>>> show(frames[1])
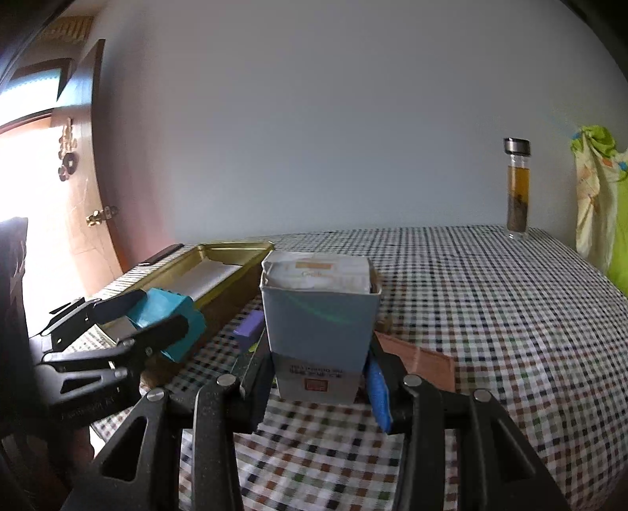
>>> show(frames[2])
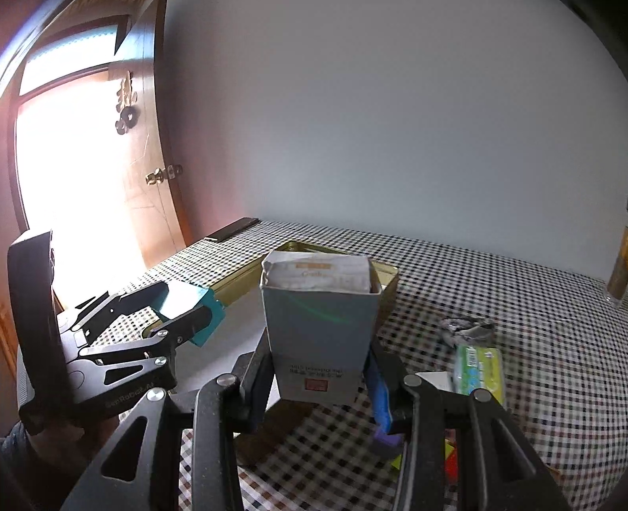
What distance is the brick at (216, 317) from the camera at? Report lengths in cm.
18.4
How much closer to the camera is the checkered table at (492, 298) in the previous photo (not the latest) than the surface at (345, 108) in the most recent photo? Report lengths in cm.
22.6
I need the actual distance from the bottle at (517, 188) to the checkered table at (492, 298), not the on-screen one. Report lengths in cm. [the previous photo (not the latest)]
30.5
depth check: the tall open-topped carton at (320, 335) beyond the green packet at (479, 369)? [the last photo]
no
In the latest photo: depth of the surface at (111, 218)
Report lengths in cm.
120.6
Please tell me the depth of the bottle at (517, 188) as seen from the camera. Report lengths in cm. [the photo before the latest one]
35.6
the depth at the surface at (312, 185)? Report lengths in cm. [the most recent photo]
60.1
